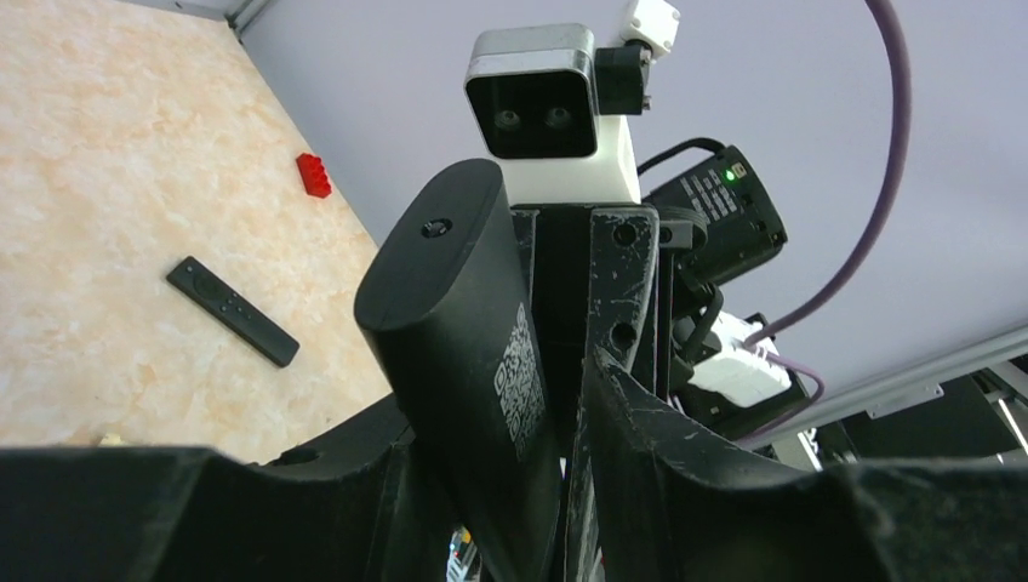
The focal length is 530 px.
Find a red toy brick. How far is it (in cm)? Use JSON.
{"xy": [308, 163], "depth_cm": 77.6}
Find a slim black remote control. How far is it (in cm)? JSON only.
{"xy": [190, 275], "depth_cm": 53.3}
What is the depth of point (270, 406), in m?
0.552
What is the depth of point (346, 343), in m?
0.691
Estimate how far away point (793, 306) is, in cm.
77.9
